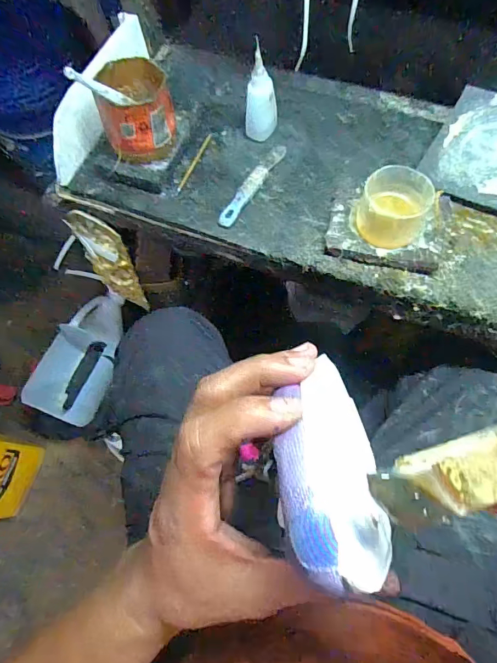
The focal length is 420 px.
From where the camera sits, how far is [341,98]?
0.548 meters

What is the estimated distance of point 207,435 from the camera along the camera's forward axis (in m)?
0.160

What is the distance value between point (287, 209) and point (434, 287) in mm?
182

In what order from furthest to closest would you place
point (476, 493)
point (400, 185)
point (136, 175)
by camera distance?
1. point (136, 175)
2. point (400, 185)
3. point (476, 493)

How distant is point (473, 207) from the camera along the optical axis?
45.8cm

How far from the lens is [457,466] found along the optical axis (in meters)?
0.125

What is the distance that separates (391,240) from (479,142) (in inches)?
5.94

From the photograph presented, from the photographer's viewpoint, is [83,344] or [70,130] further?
[83,344]

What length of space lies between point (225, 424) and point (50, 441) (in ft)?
2.945

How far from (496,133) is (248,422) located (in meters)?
0.463

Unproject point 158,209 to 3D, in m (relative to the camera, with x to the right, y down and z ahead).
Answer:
(-0.106, -0.143, 0.490)

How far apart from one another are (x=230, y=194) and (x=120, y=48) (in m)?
0.245

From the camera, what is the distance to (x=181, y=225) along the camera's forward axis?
1.584 feet

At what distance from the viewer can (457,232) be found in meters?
0.444

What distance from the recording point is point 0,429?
0.836 meters

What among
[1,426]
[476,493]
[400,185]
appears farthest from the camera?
[1,426]

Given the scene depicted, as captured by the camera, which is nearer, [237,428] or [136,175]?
[237,428]

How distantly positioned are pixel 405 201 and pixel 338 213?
0.228 ft

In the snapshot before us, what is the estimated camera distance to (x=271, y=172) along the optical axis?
499 millimetres

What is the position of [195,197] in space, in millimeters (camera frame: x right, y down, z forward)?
(-62, -158, 490)

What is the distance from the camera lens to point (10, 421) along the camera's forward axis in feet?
2.806

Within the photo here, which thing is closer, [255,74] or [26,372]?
[255,74]

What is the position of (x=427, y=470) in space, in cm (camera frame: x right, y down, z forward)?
(5.3, 4.2, 12.4)
